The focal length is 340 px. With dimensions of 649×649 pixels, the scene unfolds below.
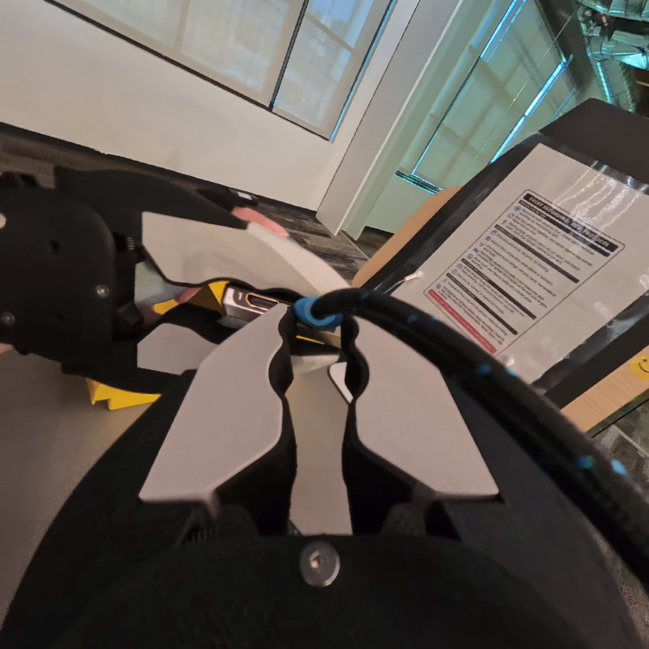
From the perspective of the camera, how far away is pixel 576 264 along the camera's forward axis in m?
0.377

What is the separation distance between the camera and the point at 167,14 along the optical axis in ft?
7.151

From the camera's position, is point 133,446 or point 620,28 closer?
point 133,446

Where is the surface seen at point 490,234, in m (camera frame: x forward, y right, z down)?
(0.437, 0.216, -0.116)

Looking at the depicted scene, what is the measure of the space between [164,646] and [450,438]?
59 millimetres

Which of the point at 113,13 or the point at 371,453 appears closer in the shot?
the point at 371,453

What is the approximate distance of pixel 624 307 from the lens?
34.5 cm

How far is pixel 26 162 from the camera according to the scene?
1.944 meters

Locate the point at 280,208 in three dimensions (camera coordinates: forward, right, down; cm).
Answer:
(349.3, -44.8, -119.5)

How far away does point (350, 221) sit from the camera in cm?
390.2

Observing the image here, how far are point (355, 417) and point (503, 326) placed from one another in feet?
1.275

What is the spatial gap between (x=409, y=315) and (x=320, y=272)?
0.295 feet

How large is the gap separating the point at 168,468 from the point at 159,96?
3.057 m

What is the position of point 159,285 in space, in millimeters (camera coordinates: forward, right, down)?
(164, -80, -19)

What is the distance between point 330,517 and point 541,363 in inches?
11.56

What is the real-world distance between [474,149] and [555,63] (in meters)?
1.311

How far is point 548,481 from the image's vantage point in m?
0.065

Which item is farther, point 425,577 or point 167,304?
point 167,304

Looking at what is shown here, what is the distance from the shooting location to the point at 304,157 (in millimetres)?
3306

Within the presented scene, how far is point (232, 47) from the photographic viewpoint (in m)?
2.471

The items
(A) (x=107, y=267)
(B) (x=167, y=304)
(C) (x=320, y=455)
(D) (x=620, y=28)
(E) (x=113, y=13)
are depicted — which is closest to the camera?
(A) (x=107, y=267)

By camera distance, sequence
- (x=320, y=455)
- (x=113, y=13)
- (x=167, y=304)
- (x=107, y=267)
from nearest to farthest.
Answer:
(x=107, y=267), (x=320, y=455), (x=167, y=304), (x=113, y=13)

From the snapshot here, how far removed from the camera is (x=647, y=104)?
437.8 cm
